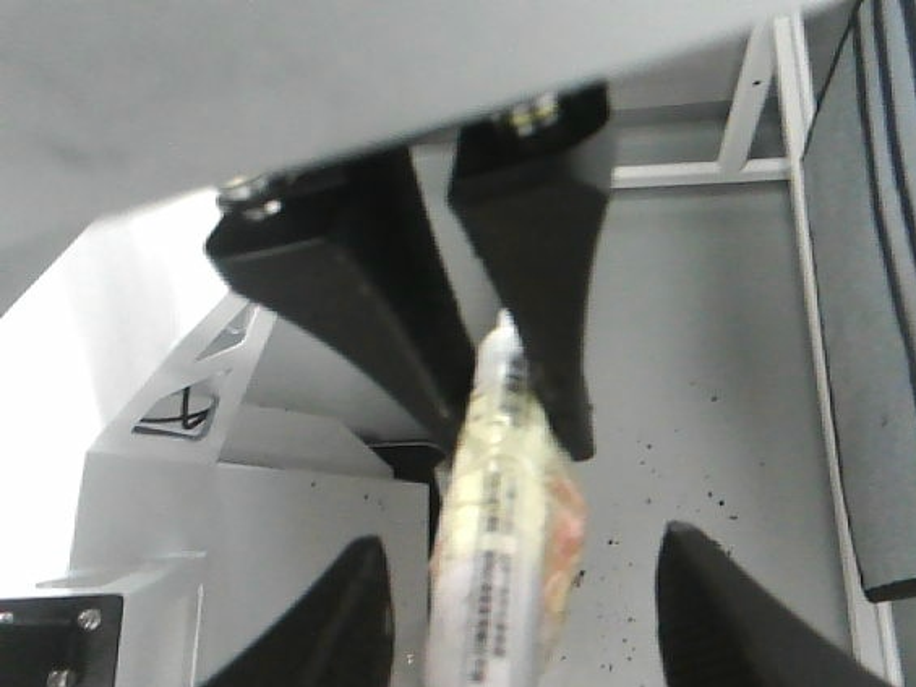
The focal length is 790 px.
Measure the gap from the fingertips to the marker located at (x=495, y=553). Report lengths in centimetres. 1.5 centimetres
